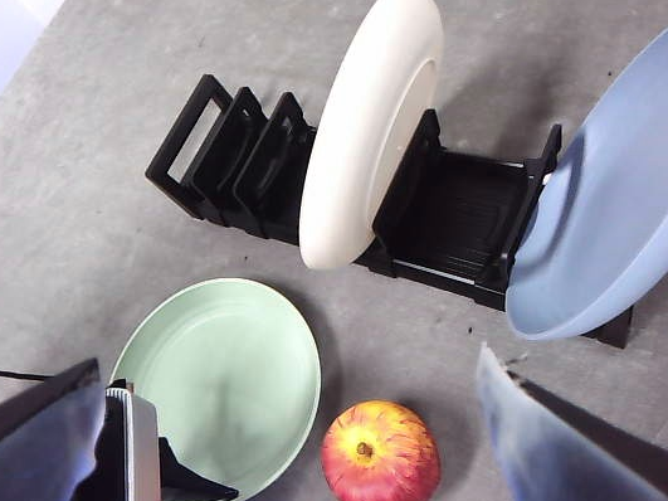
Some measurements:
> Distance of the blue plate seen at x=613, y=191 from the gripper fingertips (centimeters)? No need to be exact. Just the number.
31
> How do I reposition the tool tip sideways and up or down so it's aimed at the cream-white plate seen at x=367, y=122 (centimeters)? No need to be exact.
4 right; 3 up
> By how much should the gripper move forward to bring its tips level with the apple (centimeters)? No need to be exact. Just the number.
16
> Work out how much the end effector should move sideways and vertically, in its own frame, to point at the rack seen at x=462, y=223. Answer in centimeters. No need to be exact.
13 right; 6 down
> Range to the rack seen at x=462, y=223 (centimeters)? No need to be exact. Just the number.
45
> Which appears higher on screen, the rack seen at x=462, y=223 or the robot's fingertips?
the rack seen at x=462, y=223
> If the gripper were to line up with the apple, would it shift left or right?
right
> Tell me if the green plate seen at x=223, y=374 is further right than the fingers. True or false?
false
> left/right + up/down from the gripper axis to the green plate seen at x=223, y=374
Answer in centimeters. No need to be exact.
6 left; 19 down
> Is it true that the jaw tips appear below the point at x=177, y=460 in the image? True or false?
false
